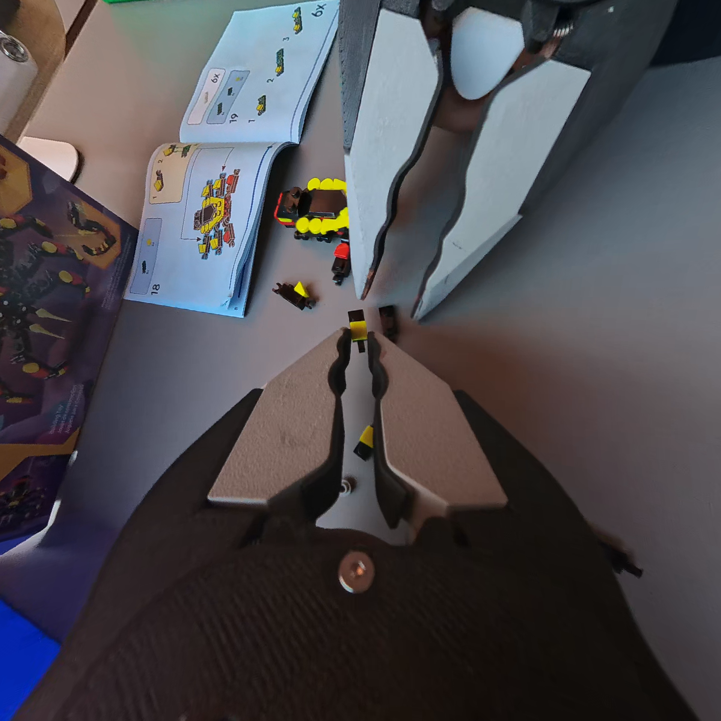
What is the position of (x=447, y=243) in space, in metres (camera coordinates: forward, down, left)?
(0.126, -0.049, -0.036)

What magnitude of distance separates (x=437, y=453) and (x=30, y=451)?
0.742 ft

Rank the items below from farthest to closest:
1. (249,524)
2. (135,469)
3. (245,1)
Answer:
(245,1) → (135,469) → (249,524)

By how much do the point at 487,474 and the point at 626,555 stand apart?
10.4cm

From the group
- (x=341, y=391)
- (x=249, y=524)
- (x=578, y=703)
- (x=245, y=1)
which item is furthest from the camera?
(x=245, y=1)

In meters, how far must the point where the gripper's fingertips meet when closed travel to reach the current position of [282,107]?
0.180

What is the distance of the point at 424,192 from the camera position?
17.9cm

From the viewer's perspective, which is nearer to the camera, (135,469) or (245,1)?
(135,469)

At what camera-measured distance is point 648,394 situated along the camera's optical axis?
13.2cm

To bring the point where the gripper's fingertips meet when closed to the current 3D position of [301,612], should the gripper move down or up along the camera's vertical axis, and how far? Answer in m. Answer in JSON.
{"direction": "down", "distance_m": 0.053}

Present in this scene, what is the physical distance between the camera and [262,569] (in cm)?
5.0

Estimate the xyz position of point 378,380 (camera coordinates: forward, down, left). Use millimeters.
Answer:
(107, 7, -6)

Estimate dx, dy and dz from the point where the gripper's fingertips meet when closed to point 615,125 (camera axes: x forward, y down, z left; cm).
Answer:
(1.0, -11.1, -13.7)

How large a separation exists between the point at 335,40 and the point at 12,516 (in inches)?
14.56

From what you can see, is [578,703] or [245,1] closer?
[578,703]

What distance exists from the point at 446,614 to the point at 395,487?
2.7 centimetres

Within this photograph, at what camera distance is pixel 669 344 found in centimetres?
13.4

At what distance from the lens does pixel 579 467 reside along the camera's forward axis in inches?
5.17

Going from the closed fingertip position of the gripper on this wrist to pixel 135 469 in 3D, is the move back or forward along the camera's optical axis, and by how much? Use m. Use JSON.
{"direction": "forward", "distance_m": 0.027}

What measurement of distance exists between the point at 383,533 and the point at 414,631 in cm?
10.8

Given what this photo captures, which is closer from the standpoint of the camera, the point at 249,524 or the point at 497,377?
the point at 249,524

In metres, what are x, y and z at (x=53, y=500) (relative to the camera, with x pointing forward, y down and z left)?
(0.183, 0.084, 0.185)

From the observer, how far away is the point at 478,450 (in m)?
0.076

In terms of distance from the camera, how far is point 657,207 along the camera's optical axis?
14.8cm

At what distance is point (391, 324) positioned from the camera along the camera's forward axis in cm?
16.1

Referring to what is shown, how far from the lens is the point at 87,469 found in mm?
186

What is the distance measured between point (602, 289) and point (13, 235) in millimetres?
295
